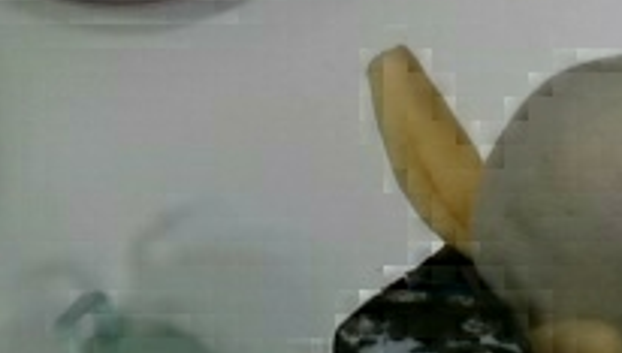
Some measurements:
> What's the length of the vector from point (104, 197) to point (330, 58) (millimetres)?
That's roughly 145 mm.
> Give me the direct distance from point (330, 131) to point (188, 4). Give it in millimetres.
About 104 mm, straight-line.
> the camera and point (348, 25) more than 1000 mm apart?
no
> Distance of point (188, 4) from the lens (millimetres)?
The depth is 513 mm.
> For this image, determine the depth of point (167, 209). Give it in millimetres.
Around 520 mm.
